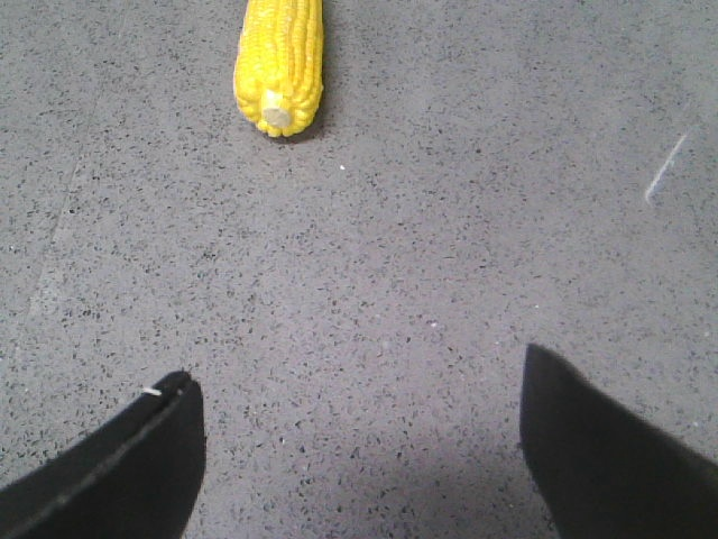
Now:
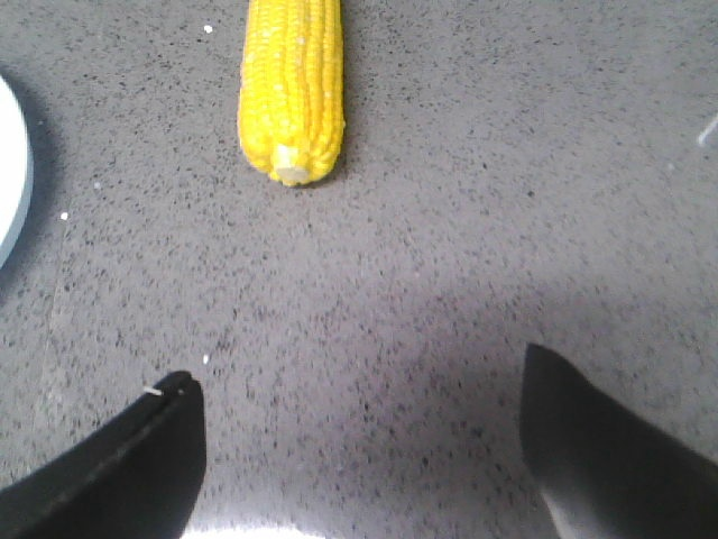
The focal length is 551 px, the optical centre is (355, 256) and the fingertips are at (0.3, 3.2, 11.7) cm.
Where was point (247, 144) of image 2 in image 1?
[240, 88]
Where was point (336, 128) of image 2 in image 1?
[315, 84]
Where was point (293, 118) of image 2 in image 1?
[280, 66]
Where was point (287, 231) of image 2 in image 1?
[270, 173]
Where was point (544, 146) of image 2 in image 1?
[490, 118]
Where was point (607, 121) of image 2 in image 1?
[541, 103]
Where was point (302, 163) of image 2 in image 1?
[285, 107]
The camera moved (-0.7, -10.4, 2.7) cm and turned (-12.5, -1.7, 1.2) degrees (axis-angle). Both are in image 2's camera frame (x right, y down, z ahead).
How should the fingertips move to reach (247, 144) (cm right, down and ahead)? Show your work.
In image 1: (240, 88)
Lens distortion: small
With the camera's turn undone = (240, 88) rotated by (12.5, 1.7, -1.2) degrees = (242, -51)
Disparity in y = -51 - 144 = -195 px
Pixels from centre = -51 - 256 = -307 px
Depth = (focal length × move down - pixels from centre × move ahead) / disparity = (551 × (-10.4) - (-307) × 2.7) / (-195) = (-5730.4 - (-828.9)) / (-195) = -4901.5 / (-195) = 25.1 cm
Right of the camera = (x - centre x) × depth / focal length = (247 - 355) × 25.1 / 551 = -4.9 cm
Down from the camera = (y - centre y) × depth / focal length = (144 - 256) × 25.1 / 551 = -5.1 cm
From the fingertips = (right, down, depth) - fingertips = (-4.9, -5.1, 25.1) - (0.3, 3.2, 11.7) = (-5.2, -8.3, 13.4) cm
Would the fingertips close on that exact spot? no
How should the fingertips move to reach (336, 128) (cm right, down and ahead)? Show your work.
In image 1: (315, 84)
Lens distortion: small
With the camera's turn undone = (315, 84) rotated by (12.5, 1.7, -1.2) degrees = (323, -59)
Disparity in y = -59 - 128 = -187 px
Pixels from centre = -59 - 256 = -315 px
Depth = (focal length × move down - pixels from centre × move ahead) / disparity = (551 × (-10.4) - (-315) × 2.7) / (-187) = (-5730.4 - (-850.5)) / (-187) = -4879.9 / (-187) = 26.1 cm
Right of the camera = (x - centre x) × depth / focal length = (336 - 355) × 26.1 / 551 = -0.9 cm
Down from the camera = (y - centre y) × depth / focal length = (128 - 256) × 26.1 / 551 = -6.1 cm
From the fingertips = (right, down, depth) - fingertips = (-0.9, -6.1, 26.1) - (0.3, 3.2, 11.7) = (-1.2, -9.3, 14.4) cm
Would the fingertips close on that exact spot? no
